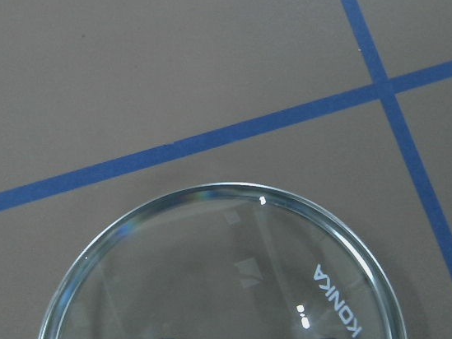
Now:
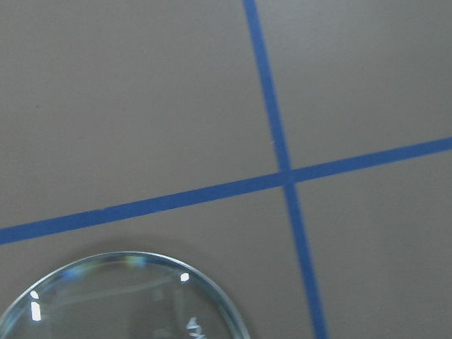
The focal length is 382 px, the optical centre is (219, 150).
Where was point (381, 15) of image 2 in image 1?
out of view
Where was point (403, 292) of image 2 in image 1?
out of view
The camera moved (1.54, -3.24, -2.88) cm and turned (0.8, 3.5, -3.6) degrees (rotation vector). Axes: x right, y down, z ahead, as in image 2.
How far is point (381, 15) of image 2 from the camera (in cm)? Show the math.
Match in image 1: out of view, so can't triangulate
Depth by eye ~ 29.5 cm
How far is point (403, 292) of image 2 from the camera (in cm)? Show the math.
Match in image 1: out of view, so can't triangulate
Depth by eye ~ 26.2 cm
